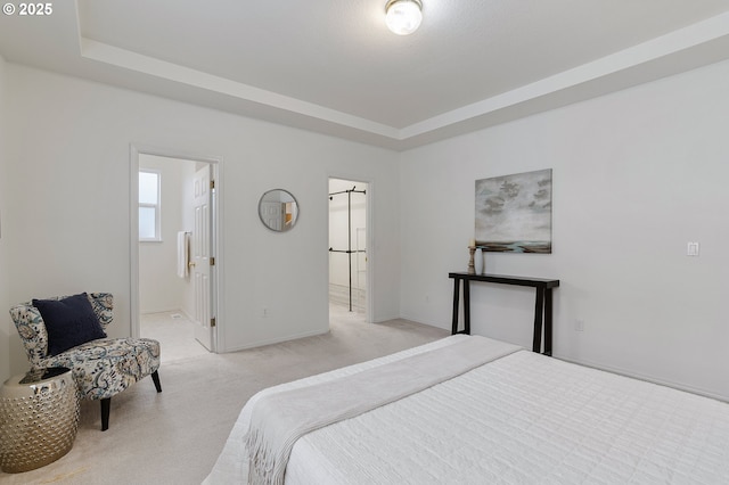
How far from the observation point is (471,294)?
4395mm

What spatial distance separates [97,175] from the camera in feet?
9.89

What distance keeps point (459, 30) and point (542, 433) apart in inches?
99.0

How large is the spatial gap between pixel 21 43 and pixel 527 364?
383 cm

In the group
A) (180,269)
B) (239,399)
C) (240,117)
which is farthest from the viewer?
(180,269)

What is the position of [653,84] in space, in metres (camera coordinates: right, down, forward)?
(2.43, -1.33, 2.96)

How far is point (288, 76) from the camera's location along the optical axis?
10.5ft

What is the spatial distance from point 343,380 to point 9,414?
67.4 inches

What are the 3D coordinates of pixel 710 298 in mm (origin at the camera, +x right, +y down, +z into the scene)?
(2667, 435, 2717)

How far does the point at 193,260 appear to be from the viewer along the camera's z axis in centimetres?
460

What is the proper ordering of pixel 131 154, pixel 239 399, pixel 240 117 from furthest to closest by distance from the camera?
1. pixel 240 117
2. pixel 131 154
3. pixel 239 399

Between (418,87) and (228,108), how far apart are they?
193 centimetres

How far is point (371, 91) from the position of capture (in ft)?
11.6

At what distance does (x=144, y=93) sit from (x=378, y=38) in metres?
2.20

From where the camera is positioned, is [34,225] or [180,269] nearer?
[34,225]

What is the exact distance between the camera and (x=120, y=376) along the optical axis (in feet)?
7.52

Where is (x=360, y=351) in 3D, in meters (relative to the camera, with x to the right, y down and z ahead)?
(-0.04, 1.17, 3.79)

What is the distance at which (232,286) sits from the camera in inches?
149

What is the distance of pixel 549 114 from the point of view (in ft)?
11.9

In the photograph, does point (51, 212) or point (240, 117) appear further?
point (240, 117)

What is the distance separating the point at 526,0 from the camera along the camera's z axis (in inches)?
86.4

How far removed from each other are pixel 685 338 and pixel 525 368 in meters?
1.96

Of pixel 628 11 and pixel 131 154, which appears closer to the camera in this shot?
pixel 628 11
